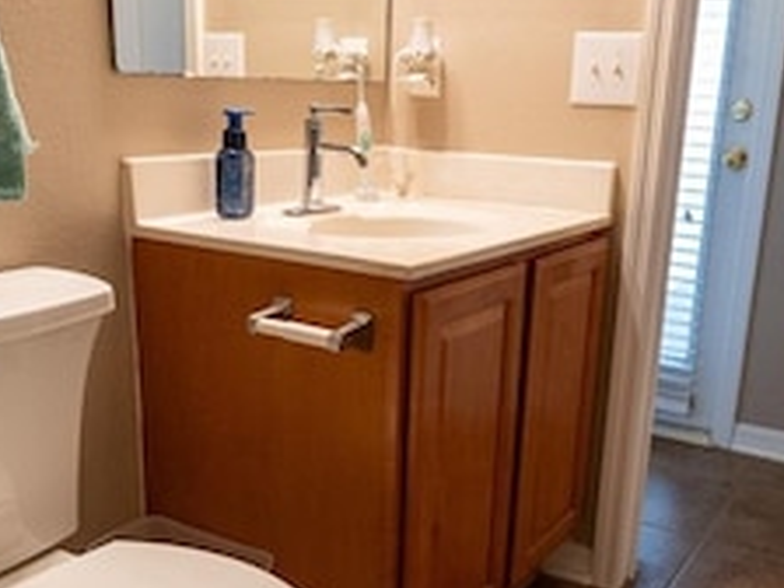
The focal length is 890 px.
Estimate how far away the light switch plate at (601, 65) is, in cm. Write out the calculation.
Edges: (606, 30), (606, 107)
True size ≈ 14.9 cm
Size in pixels = 107 - 30 = 77 px
Distance = focal length · true size / size in pixels = 890 · 14.9 / 77 = 172.2 cm
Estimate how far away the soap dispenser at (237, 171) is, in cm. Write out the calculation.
Edges: (234, 107), (234, 221)
True size ≈ 18.8 cm
Size in pixels = 221 - 107 = 114 px
Distance = focal length · true size / size in pixels = 890 · 18.8 / 114 = 146.8 cm
